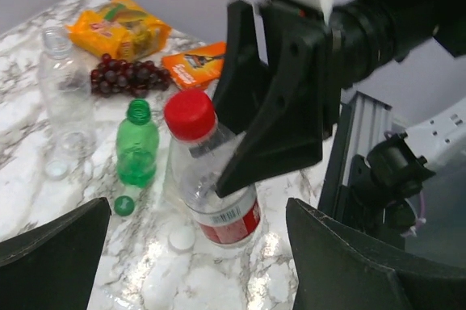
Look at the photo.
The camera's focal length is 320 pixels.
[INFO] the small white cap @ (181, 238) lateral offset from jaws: 1.4 inches left
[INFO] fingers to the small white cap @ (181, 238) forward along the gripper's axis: 5.3 inches
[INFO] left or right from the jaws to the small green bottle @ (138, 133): left
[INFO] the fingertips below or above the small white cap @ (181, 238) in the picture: above
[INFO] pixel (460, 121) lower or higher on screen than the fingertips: higher
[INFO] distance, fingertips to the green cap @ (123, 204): 13.5 inches
